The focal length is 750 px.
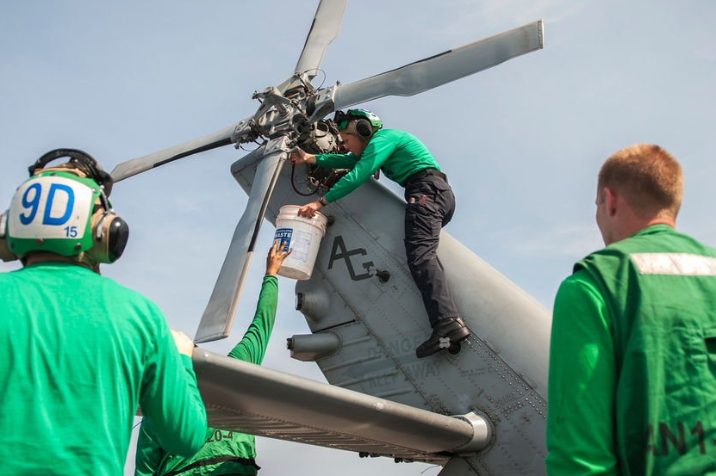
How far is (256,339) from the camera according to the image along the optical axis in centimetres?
479

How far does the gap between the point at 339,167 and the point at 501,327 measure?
2.13 metres

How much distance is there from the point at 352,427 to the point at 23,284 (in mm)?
2600

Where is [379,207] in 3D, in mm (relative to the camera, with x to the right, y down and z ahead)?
(184, -267, 6482)

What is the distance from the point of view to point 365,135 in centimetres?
654

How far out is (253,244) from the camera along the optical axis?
6.07m

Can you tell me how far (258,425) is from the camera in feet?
14.3

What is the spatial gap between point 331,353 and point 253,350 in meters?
1.80

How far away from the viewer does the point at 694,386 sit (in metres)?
2.30

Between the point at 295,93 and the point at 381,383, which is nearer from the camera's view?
the point at 381,383

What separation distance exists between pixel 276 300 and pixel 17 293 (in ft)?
9.47

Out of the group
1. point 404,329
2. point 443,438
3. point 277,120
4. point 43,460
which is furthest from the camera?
point 277,120

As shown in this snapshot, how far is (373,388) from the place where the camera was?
19.8 feet

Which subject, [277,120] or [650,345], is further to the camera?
[277,120]

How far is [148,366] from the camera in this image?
2.38 metres

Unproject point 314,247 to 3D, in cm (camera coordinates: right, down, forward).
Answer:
(-38, 8, 645)

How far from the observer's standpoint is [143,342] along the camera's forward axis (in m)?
2.34

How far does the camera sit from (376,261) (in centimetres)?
634

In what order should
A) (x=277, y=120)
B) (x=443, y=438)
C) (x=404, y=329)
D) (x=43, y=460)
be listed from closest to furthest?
(x=43, y=460) → (x=443, y=438) → (x=404, y=329) → (x=277, y=120)

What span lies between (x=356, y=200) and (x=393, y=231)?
53 cm

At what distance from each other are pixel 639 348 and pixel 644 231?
0.48 m

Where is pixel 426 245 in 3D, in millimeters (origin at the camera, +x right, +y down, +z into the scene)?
(538, 60, 5931)

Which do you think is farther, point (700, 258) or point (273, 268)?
point (273, 268)
